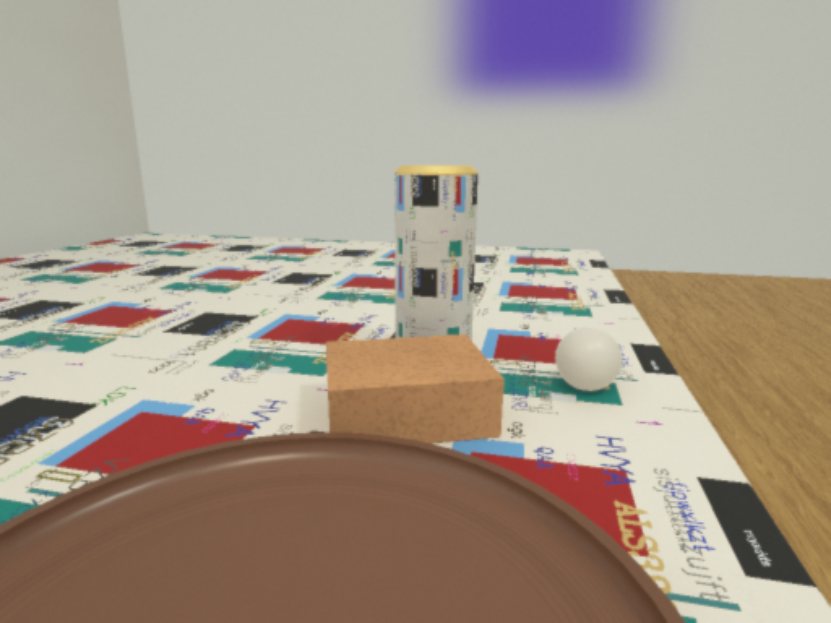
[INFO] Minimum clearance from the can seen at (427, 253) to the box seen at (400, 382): 0.5 in
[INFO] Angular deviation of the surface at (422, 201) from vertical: 0 deg
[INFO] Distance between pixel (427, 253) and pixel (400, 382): 3.9 in
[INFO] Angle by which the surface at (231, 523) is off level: 0 deg
